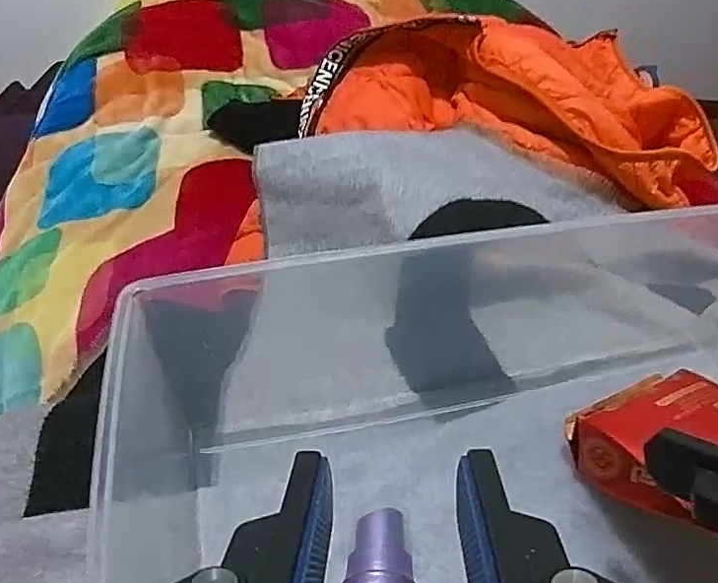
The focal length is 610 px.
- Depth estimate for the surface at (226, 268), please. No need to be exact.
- Approximately 0.20 m.
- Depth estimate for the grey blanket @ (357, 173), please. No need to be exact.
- Approximately 0.36 m.
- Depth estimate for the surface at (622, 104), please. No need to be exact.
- Approximately 0.56 m.
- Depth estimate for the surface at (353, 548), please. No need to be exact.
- Approximately 0.20 m.
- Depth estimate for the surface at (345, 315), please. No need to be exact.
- Approximately 0.21 m.
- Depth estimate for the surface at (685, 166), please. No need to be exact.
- Approximately 0.44 m.
